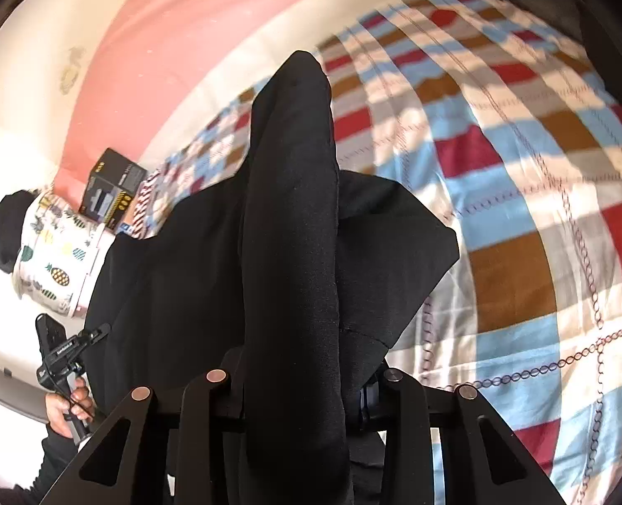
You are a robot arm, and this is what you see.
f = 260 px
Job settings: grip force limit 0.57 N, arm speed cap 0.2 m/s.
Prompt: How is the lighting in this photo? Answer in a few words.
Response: Bright, washed out at left

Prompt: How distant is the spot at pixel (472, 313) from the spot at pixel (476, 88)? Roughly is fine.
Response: about 30 cm

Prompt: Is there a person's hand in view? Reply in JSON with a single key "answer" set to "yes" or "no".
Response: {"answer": "yes"}

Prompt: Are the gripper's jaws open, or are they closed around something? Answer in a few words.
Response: Closed around black fabric

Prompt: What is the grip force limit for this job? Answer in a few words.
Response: 0.57 N

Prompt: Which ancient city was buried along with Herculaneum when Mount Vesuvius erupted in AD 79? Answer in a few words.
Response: Pompeii

